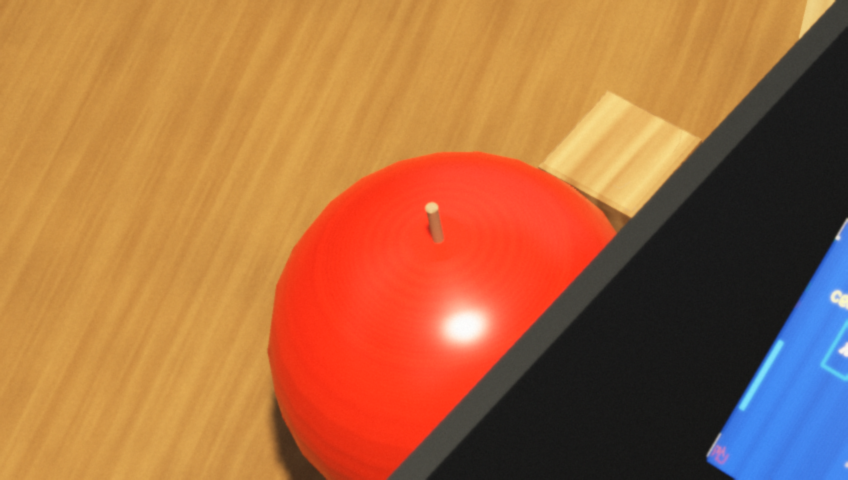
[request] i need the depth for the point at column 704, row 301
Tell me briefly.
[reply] Looks like 527 millimetres.
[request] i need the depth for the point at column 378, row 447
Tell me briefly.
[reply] Looks like 558 millimetres.
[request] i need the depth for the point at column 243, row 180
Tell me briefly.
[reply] Looks like 669 millimetres.
